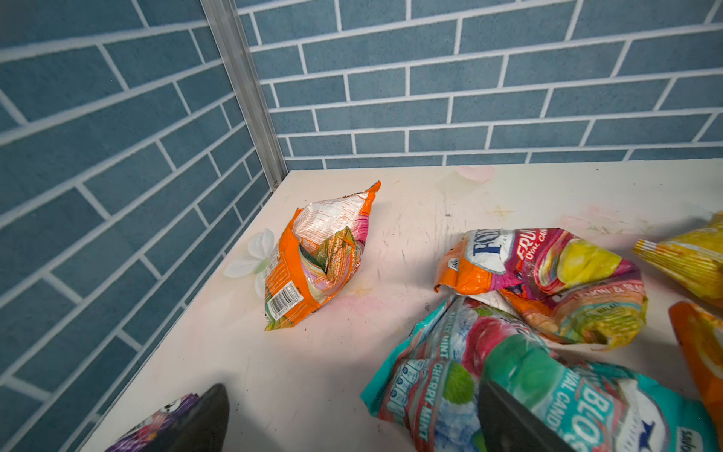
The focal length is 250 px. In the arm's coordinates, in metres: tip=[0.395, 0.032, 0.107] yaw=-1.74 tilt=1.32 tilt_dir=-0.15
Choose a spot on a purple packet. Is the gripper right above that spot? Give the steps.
Purple packet: pixel (156, 426)
Going straight down, the gripper lands: below the image
Error right in the image ~ -0.120 m
Error up in the image ~ 0.011 m
Image right, in the arm's axes = (cos(yaw), sin(yaw)) = (cos(-1.74), sin(-1.74)) = (-0.168, -0.986)
Image up, in the arm's axes = (-sin(yaw), cos(yaw)) = (0.986, -0.168)
Move = error right * image right + error up * image up = -0.120 * (-0.168, -0.986) + 0.011 * (0.986, -0.168) = (0.031, 0.116) m
Target = tip + move = (0.395, 0.032) + (0.031, 0.116) = (0.426, 0.148) m
Distance to move = sqrt(0.031**2 + 0.116**2) = 0.120 m
Lined up (within 0.02 m)? 0.120 >= 0.02, so no
